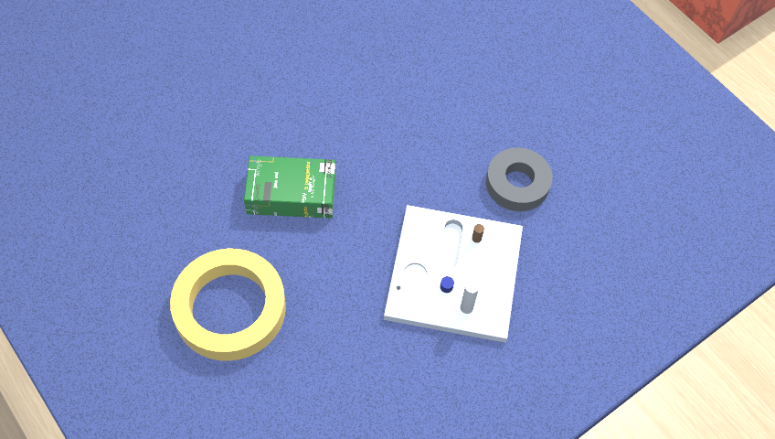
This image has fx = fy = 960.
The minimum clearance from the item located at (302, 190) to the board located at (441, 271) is 3.0 inches.
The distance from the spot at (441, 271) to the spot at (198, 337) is 10.0 inches.
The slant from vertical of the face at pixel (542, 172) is 90 degrees.
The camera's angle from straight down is 29 degrees.
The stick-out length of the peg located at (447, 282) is 0.4 inches.
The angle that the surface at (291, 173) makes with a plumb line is 90 degrees.
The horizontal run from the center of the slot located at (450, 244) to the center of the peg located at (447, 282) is 1.9 inches.
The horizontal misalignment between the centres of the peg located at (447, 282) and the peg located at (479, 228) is 2.6 inches.
